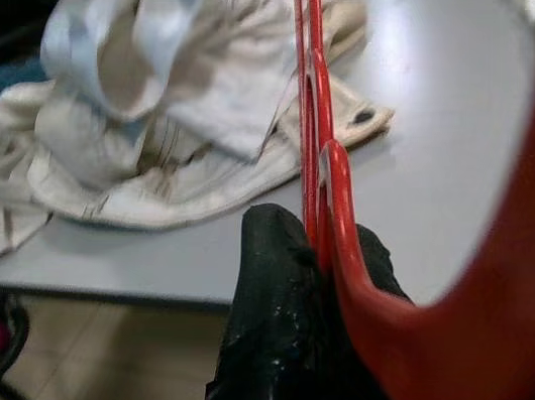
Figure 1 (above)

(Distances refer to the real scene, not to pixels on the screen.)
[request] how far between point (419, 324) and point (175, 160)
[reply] 10.6 inches
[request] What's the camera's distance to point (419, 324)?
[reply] 2.5 inches
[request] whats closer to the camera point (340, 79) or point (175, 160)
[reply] Point (175, 160)
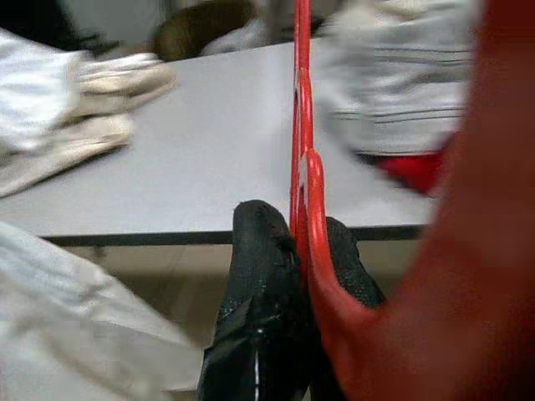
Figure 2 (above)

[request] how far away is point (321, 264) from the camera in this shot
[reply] 2.8 inches
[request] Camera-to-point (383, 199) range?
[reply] 11.6 inches
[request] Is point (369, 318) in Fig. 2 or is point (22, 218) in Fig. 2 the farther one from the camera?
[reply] Point (22, 218) in Fig. 2
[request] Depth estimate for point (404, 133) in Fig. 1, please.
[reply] 12.2 inches
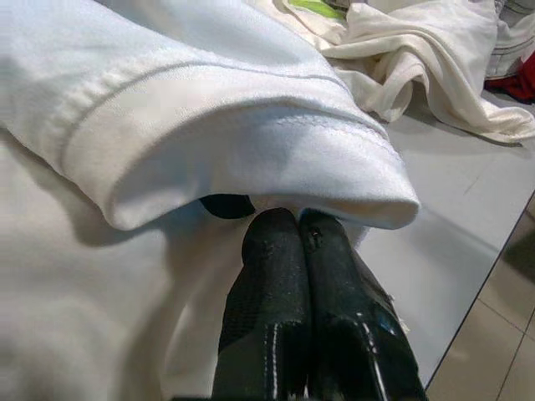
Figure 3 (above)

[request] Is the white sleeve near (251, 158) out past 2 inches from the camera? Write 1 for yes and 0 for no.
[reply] 1
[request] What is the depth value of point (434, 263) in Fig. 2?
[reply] 2.6 inches
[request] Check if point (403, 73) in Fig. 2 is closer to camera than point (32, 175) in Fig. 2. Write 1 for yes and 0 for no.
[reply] 1
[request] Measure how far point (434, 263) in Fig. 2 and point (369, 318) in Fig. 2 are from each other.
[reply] 0.7 inches
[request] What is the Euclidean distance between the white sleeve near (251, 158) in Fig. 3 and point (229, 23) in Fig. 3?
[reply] 1.7 inches
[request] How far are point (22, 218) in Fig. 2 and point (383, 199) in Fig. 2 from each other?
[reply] 14.9 inches
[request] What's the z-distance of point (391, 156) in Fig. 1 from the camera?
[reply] 11.5 inches
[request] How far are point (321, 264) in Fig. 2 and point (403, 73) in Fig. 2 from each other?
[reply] 10.2 inches
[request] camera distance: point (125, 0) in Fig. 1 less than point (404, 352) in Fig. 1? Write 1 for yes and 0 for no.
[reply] 0
